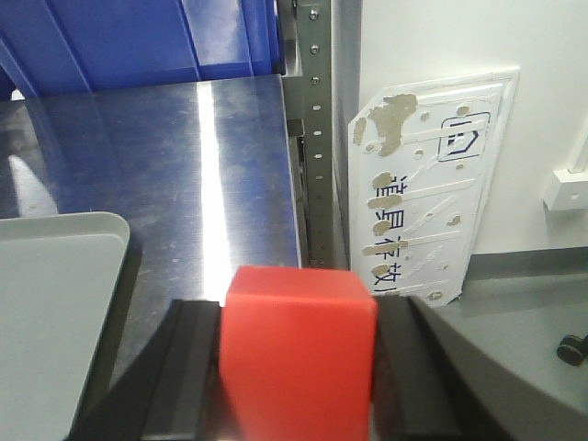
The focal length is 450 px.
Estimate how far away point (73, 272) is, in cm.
33.7
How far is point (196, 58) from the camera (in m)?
0.550
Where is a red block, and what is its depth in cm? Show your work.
Location: (299, 326)
Edge pixels: (221, 352), (372, 358)
Apparent size = √((372 - 221)² + (358 - 352)²) = 151 px
True size ≈ 3.1 cm
Depth = focal length · true size / apparent size = 450 · 3.1 / 151 = 9.2 cm
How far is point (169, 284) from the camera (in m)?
0.327
